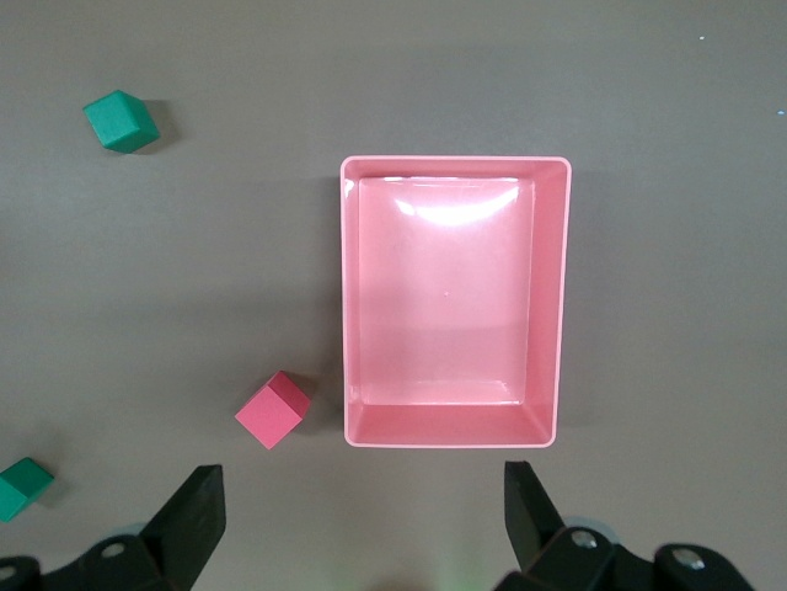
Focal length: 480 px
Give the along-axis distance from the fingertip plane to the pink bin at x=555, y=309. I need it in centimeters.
36.2 centimeters
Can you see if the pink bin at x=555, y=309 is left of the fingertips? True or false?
False
